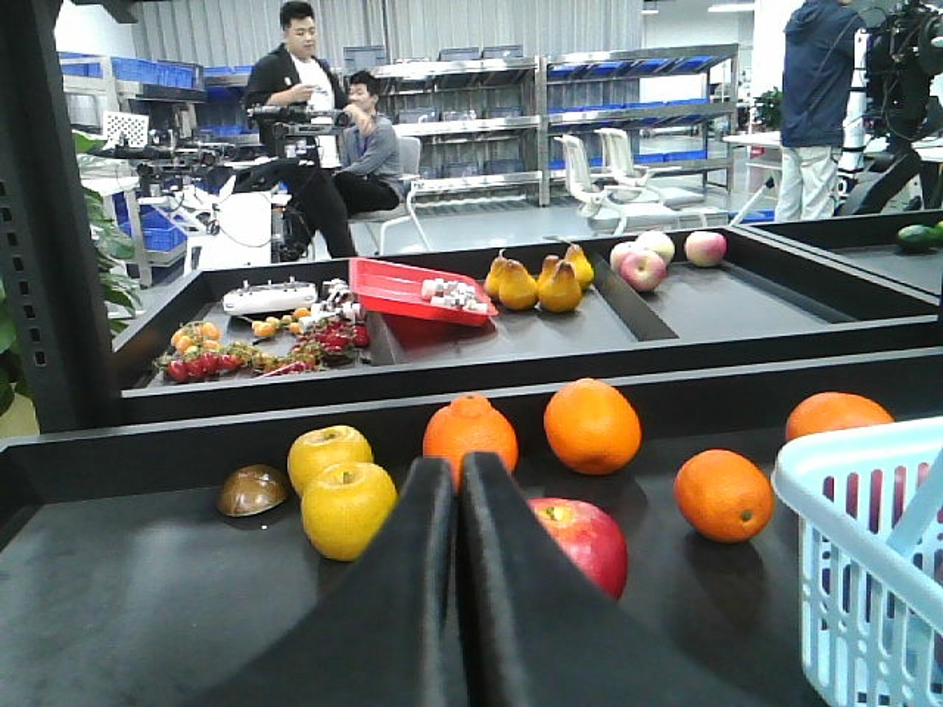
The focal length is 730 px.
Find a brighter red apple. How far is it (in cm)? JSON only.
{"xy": [585, 542], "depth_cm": 50.3}
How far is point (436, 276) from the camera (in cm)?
142.7
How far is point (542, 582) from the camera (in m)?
0.080
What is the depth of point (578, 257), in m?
1.408
